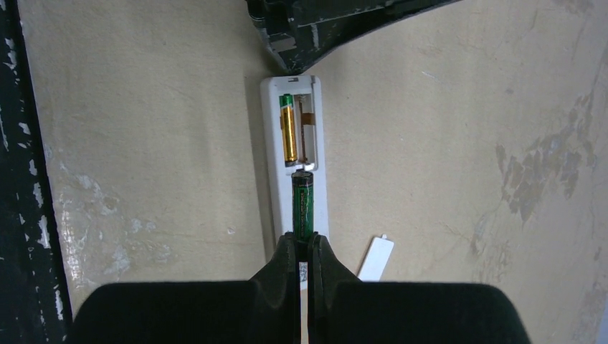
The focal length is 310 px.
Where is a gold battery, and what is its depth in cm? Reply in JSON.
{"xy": [287, 116], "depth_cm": 19.4}
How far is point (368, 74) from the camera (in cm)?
23.4
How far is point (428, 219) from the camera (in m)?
0.295
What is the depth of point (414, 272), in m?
0.303
